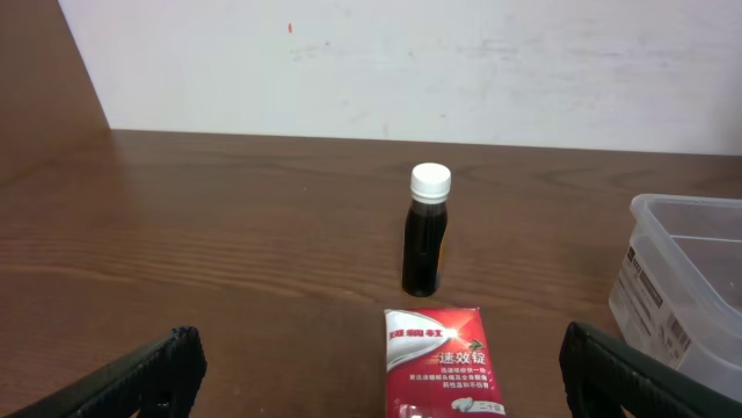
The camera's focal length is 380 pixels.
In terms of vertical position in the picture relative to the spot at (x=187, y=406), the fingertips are further up.
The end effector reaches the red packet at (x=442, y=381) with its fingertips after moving 1.6 inches right, 4.7 inches down and 3.4 inches forward.
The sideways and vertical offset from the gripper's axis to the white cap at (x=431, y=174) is 1.7 inches right and 1.1 inches down.
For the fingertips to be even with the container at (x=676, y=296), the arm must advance 4.4 inches.
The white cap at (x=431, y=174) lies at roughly 11.0 inches from the camera.
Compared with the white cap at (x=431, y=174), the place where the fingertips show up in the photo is lower.
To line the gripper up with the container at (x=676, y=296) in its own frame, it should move 7.3 inches right and 3.0 inches down.
